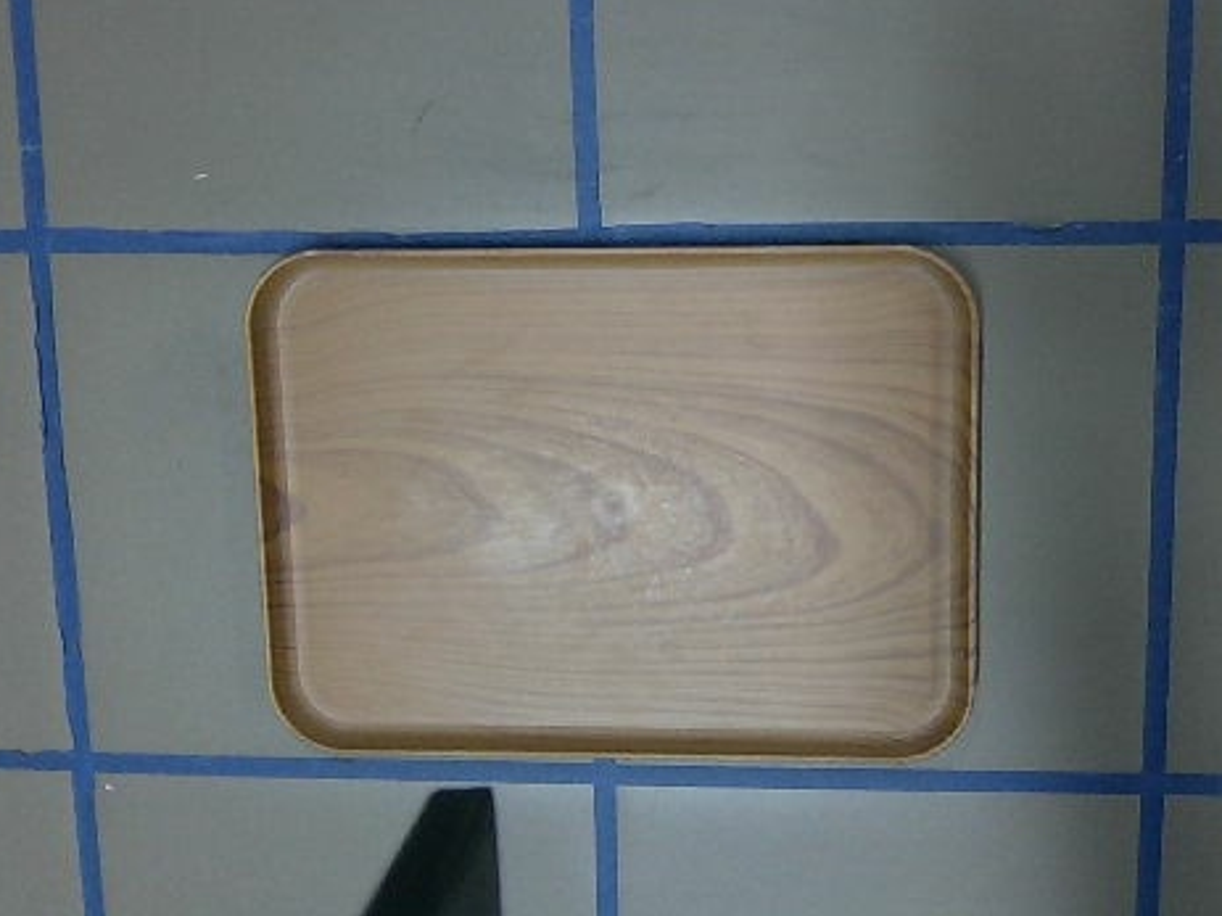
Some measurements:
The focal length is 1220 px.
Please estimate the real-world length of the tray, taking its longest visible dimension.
Based on the photo, the length of the tray is estimated at 0.31 meters.
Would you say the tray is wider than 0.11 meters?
yes
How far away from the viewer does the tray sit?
From the lens, the tray is about 0.53 meters away.
